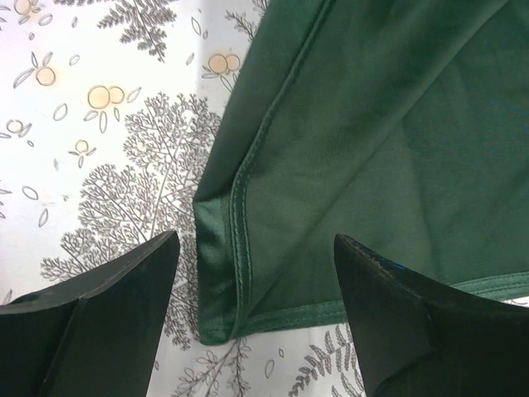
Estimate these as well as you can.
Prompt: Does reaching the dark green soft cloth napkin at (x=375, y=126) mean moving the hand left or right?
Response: right

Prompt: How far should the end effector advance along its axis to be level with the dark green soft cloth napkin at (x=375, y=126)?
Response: about 65 mm

